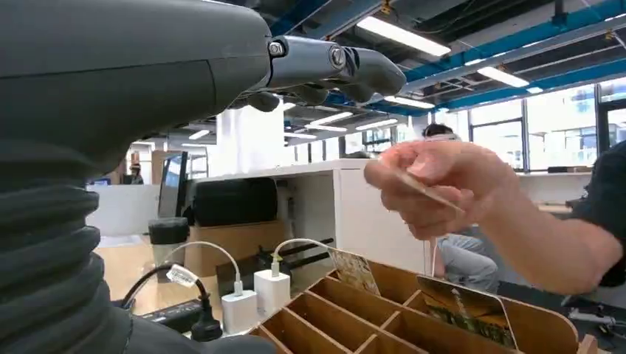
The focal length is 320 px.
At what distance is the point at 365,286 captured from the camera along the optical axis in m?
0.26

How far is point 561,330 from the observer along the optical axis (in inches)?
6.70

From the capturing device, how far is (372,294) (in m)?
0.25

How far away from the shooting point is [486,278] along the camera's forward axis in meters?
1.55

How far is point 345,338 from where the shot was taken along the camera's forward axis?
0.25m

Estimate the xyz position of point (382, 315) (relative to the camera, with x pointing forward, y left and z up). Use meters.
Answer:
(0.243, -0.050, -0.106)

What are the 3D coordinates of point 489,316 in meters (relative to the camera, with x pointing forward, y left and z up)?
(0.166, -0.091, -0.073)

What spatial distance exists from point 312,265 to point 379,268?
0.41m

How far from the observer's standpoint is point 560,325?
0.17 m

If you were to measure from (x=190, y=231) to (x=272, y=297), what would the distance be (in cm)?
45.4

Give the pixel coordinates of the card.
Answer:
(427, 193)

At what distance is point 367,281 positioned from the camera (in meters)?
0.26

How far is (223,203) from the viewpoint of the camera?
754 millimetres
